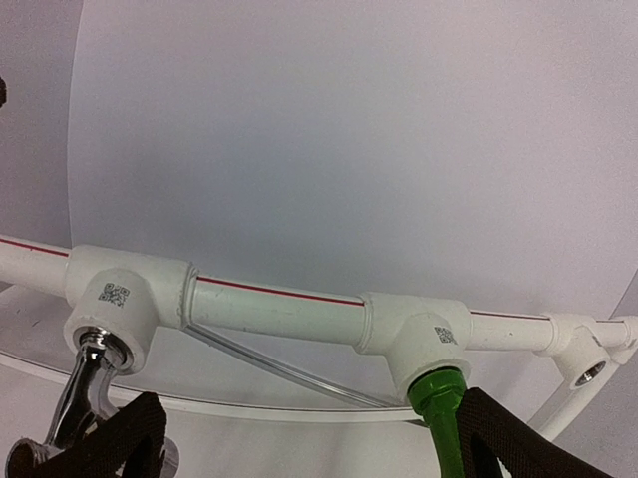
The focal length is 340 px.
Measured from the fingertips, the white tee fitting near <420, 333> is 77 millimetres away.
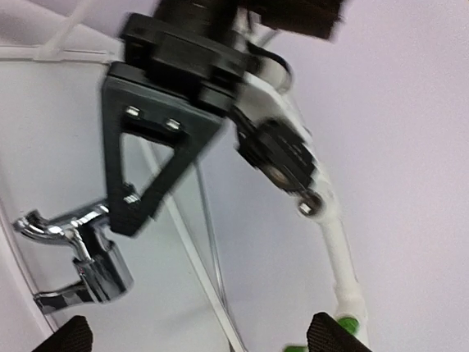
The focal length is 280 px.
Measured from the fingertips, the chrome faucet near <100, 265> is 83 millimetres away.
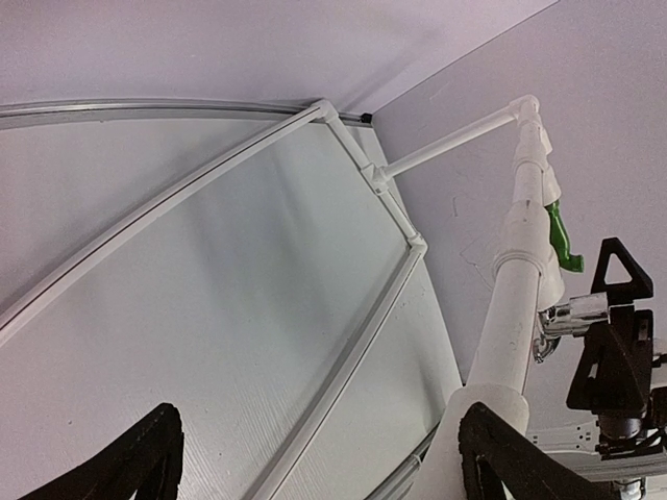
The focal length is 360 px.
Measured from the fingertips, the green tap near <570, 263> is 322 millimetres away.
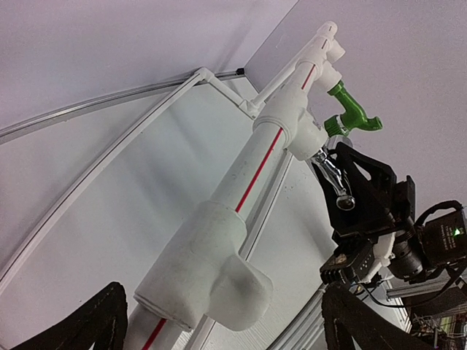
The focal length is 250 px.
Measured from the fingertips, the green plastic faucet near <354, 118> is 308 millimetres away.
